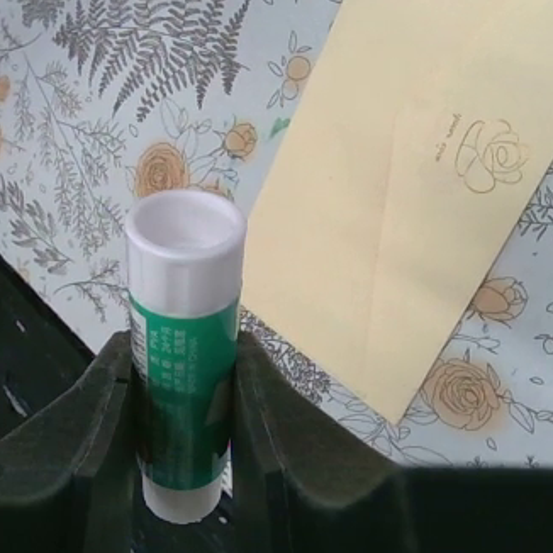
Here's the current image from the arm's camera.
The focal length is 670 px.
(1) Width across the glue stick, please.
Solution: around 17 millimeters
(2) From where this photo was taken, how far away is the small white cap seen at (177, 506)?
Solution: around 127 millimeters
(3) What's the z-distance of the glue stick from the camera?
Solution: around 104 millimeters
